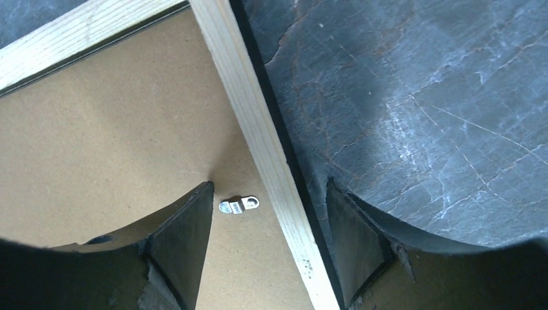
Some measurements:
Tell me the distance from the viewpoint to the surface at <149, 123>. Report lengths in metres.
0.144 m
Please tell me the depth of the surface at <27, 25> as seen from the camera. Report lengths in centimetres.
14.2 cm
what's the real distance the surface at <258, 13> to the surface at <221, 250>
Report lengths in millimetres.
133 mm
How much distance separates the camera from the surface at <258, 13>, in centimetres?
12.2 cm
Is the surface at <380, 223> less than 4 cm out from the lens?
no
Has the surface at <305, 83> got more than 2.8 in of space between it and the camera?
yes
